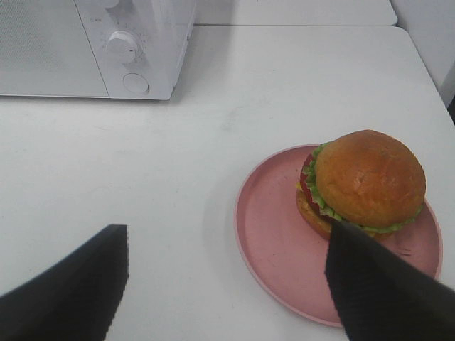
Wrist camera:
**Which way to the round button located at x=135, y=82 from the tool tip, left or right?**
left

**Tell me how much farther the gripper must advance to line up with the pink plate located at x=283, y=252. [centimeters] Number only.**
21.4

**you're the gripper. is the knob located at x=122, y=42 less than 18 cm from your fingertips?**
no

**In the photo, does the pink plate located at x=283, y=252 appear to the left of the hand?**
no

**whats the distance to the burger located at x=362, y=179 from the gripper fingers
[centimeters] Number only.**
22.4

